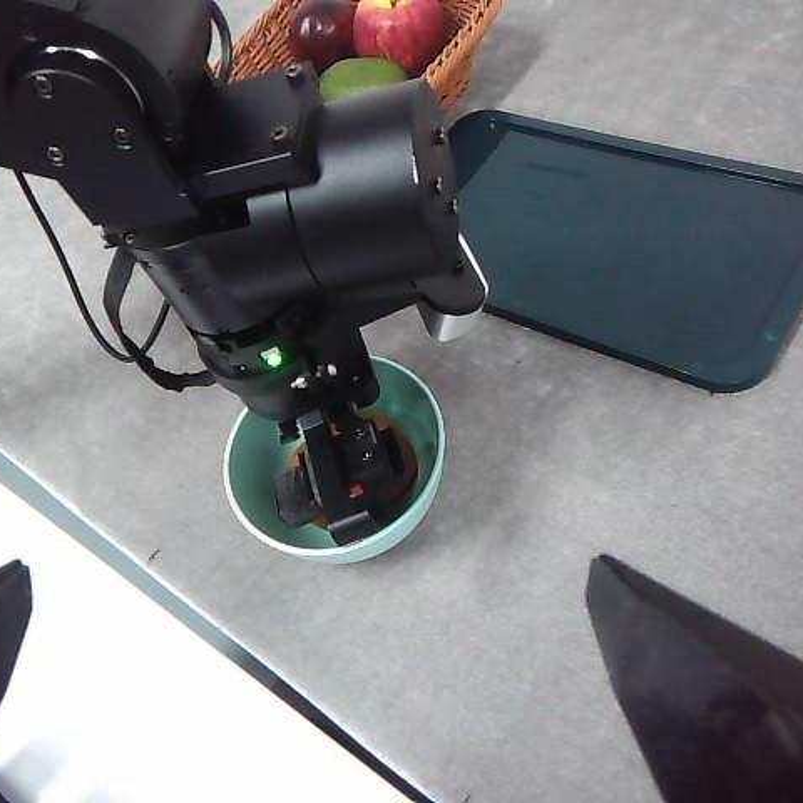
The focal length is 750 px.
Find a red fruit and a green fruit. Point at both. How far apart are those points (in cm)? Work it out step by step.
Red fruit: pixel (320, 32), depth ≈ 58.4 cm
Green fruit: pixel (350, 76), depth ≈ 55.5 cm
Gap across the image ≈ 5.1 cm
Depth gap = 58.4 - 55.5 = 2.9 cm
Distance = sqrt(gap across the image^2 + depth gap^2) = sqrt(5.1^2 + 2.9^2) = 5.9 cm
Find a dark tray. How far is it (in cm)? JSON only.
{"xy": [670, 260], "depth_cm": 45.6}
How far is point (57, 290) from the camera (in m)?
0.615
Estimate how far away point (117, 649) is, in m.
0.430
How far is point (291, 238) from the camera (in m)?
0.246
